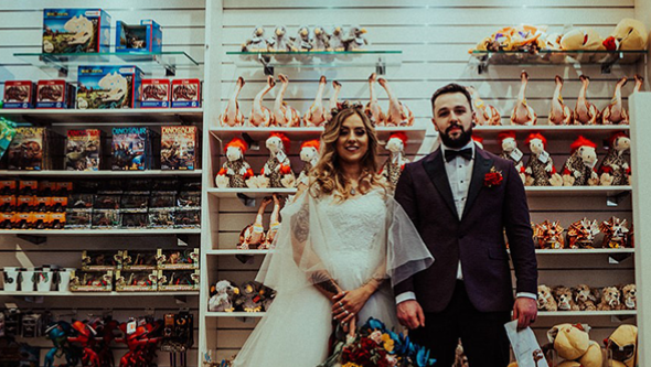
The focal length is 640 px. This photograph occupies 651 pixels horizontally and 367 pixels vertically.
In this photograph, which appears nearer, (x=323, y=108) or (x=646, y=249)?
(x=646, y=249)

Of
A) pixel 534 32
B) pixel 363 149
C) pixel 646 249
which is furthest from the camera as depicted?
pixel 534 32

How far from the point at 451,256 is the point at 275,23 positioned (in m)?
2.06

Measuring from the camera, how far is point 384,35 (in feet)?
12.9

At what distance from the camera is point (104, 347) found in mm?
3607

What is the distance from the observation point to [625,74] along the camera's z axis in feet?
12.1

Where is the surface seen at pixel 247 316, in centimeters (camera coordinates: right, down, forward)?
(-43, 75, 358)

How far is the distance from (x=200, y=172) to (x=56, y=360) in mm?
1339

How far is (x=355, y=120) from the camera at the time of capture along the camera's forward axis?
2.80 metres

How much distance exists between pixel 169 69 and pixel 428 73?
155 cm

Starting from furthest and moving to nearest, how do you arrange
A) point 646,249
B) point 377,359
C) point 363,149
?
point 363,149, point 377,359, point 646,249

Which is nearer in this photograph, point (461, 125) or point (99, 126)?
point (461, 125)

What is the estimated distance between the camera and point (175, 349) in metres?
3.58

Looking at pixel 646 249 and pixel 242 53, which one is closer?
pixel 646 249

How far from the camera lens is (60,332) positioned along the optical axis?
356 centimetres

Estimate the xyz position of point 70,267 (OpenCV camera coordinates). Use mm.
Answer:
(-1487, 502, 3887)

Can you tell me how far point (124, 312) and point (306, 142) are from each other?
148 cm

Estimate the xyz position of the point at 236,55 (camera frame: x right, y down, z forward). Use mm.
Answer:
(-517, -755, 3959)

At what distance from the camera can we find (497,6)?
3.88 meters

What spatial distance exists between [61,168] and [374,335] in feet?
7.52

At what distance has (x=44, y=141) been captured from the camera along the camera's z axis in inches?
149

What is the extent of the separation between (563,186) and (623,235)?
423 mm

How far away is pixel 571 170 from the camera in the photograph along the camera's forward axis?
3.40 meters
